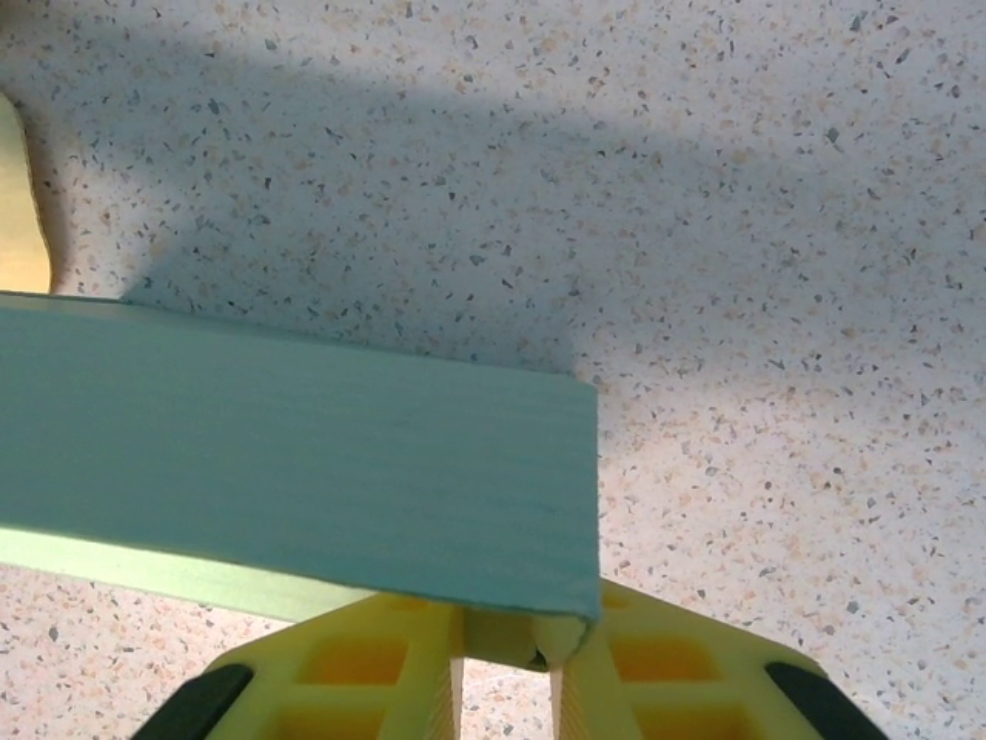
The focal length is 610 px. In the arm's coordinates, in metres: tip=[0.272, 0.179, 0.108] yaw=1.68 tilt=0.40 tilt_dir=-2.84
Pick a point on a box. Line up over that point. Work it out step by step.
Box: at (295, 464)
Spot straight below the gripper: (527, 465)
Error right in the image ≈ -0.023 m
Error up in the image ≈ 0.026 m
Image right, in the arm's axes = (cos(yaw), sin(yaw)) = (cos(1.68), sin(1.68)) = (-0.109, 0.994)
Image up, in the arm's axes = (-sin(yaw), cos(yaw)) = (-0.994, -0.109)
Move = error right × image right + error up × image up = -0.023 × (-0.109, 0.994) + 0.026 × (-0.994, -0.109) = (-0.023, -0.026) m
Target = tip + move = (0.272, 0.179) + (-0.023, -0.026) = (0.249, 0.153) m
Distance to move = √((-0.023)² + (-0.026)²) = 0.035 m
Already lined up (within 0.02 m)? 0.035 ≥ 0.02, so no
